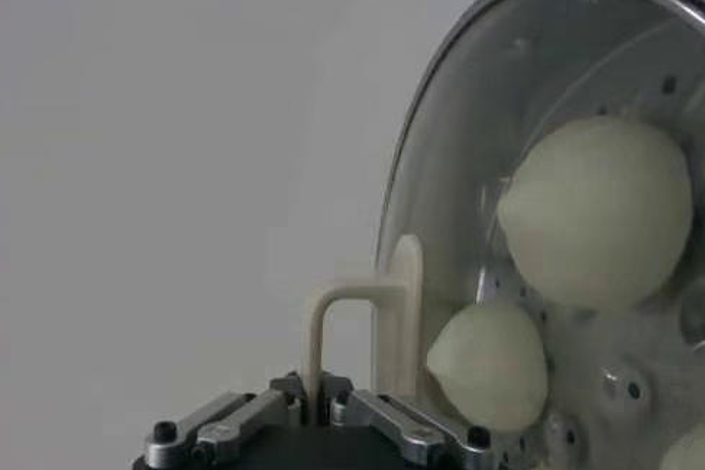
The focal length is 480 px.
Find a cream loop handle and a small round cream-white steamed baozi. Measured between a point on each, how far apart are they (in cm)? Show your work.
Cream loop handle: at (335, 331), depth ≈ 53.7 cm
Small round cream-white steamed baozi: at (595, 210), depth ≈ 17.2 cm
Difference across the image ≈ 11.4 cm
Depth difference = 53.7 - 17.2 = 36.5 cm
Distance = √(difference across the image² + depth difference²) = √(11.4² + 36.5²) = 38.2 cm
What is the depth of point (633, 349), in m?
0.201
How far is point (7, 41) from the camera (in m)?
0.475
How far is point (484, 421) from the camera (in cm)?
27.0
